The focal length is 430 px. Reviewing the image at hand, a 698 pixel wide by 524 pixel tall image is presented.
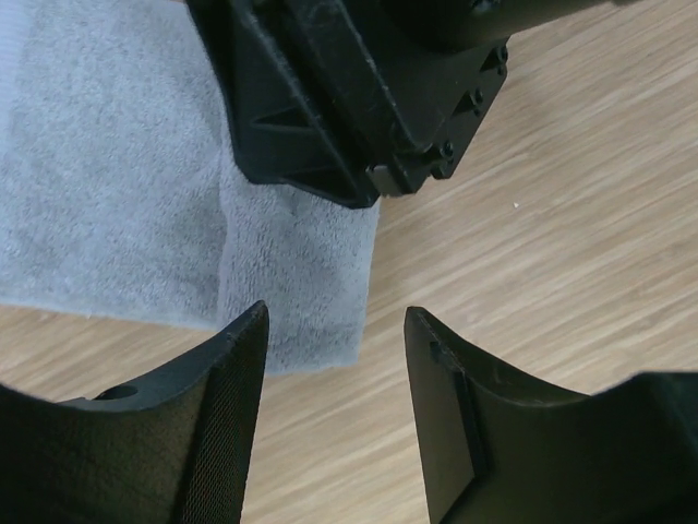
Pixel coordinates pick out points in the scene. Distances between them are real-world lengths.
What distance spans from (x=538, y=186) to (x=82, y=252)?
0.664ft

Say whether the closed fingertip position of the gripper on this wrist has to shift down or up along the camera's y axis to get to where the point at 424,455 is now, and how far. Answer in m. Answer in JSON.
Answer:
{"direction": "down", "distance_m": 0.035}

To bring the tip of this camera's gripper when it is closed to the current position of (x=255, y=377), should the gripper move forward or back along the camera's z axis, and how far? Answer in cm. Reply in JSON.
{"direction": "back", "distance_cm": 2.5}

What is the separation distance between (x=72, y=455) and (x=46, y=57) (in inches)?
7.34

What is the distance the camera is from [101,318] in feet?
0.668

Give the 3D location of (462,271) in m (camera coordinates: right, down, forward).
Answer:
(0.053, 0.003, 0.203)

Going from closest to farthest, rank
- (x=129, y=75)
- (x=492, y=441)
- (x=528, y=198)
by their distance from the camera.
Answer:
(x=492, y=441) → (x=129, y=75) → (x=528, y=198)

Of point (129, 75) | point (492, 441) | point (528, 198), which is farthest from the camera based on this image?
point (528, 198)

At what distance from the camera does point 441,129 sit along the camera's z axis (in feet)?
0.311

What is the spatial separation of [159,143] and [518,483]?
17.5cm

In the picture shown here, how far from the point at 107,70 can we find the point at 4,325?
0.431 feet

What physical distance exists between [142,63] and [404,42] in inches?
5.38

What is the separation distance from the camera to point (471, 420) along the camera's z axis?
0.078 meters

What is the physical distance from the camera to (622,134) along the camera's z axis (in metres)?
0.193

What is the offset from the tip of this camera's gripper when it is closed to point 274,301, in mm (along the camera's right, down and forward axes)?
(-28, -3, 26)

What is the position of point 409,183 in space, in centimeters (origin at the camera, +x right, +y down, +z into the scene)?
(1.3, -1.8, 9.5)

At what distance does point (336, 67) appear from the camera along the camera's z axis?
3.08 inches

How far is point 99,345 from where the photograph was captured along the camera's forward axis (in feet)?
0.674

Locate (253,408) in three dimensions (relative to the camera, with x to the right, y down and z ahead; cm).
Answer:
(-2.8, 4.1, 12.2)

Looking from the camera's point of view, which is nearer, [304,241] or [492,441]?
[492,441]

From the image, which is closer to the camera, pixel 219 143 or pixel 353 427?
pixel 219 143

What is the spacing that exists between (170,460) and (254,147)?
110 millimetres

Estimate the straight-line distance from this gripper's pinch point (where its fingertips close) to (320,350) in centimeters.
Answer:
4.1

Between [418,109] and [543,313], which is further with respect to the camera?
[543,313]

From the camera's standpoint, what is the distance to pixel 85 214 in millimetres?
177

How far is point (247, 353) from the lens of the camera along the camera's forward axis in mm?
113

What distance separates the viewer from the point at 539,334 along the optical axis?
8.21 inches
